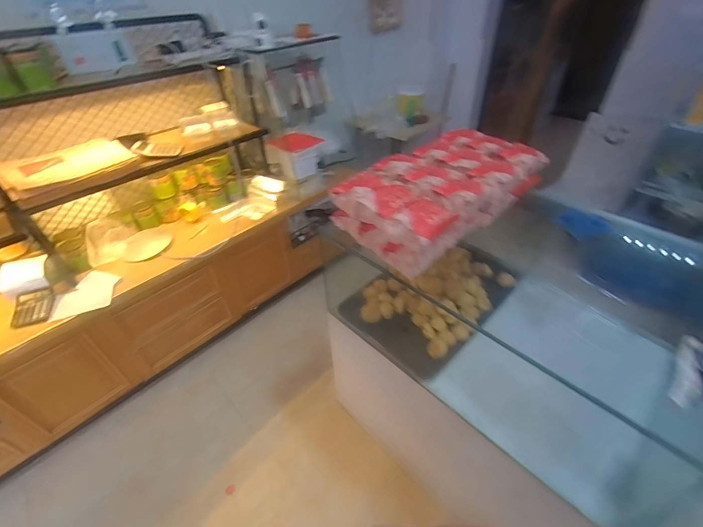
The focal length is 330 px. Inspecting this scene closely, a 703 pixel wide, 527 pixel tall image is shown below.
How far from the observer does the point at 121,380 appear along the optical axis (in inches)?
60.52

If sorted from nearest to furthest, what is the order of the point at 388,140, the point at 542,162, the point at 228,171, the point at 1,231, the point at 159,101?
the point at 542,162 < the point at 1,231 < the point at 159,101 < the point at 228,171 < the point at 388,140

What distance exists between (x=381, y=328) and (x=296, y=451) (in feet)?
2.685

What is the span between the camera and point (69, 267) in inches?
55.01

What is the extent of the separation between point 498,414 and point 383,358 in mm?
351

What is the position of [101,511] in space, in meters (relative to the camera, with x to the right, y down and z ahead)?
(-1.005, 0.999, 1.345)

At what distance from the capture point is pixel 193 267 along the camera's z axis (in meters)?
1.515

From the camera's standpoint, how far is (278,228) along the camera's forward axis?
6.170 ft

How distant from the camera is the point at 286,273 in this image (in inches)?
79.64

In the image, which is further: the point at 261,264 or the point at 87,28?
the point at 261,264

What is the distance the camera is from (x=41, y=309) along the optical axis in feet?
4.070

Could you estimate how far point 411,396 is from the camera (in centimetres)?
102.4

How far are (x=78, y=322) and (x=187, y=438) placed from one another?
26.95 inches

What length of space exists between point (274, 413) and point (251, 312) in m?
0.641

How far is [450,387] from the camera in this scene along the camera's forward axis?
3.023ft

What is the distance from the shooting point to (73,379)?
4.538 feet

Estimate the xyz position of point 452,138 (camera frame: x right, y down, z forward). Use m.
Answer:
(0.336, -0.417, 1.110)

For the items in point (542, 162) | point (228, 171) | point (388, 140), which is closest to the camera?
point (542, 162)

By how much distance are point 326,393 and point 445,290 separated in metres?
0.855

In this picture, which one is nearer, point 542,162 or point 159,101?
point 542,162

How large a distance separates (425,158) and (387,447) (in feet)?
3.777

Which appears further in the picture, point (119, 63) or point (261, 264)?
point (261, 264)

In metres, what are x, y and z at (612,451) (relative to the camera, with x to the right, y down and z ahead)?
(0.568, 0.411, 0.728)
